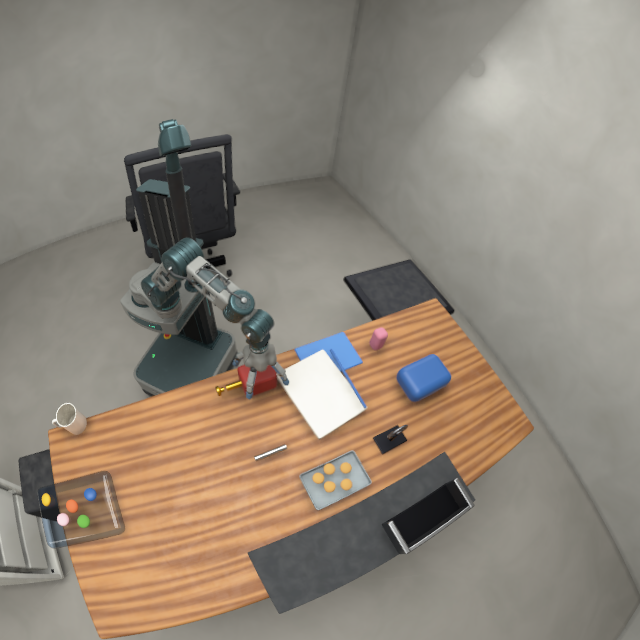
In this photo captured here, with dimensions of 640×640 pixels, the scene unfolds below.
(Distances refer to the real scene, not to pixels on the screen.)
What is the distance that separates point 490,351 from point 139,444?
2.376 meters

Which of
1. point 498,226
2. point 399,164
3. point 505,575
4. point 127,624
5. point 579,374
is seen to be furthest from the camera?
point 399,164

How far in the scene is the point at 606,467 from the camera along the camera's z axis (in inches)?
58.42

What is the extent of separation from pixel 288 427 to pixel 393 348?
539 millimetres

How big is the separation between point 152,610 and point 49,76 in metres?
3.299

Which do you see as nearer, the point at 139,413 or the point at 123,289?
the point at 139,413

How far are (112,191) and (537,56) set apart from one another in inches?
137.68

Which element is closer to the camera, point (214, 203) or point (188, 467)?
point (188, 467)

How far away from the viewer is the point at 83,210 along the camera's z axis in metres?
2.521

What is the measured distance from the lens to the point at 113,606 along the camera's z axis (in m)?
0.601

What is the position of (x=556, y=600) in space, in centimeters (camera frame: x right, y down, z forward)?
(148.5, 176.1, 116.6)

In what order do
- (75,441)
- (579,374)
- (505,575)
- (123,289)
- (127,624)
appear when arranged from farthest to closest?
(123,289), (579,374), (505,575), (75,441), (127,624)

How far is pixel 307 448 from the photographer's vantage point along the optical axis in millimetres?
1042

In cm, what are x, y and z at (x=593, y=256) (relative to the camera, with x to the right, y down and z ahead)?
(151.8, -35.2, 138.7)

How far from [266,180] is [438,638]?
13.424 feet

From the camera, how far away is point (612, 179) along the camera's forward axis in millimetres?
1130

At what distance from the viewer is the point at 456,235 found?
91.80 inches

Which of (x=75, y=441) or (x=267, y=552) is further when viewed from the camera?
(x=75, y=441)

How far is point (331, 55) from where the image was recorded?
8.162ft

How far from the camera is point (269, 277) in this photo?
2529mm

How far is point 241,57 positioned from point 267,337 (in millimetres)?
2679

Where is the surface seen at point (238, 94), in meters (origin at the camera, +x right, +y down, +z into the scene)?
(-0.736, -2.035, 2.465)

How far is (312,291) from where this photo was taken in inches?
97.99
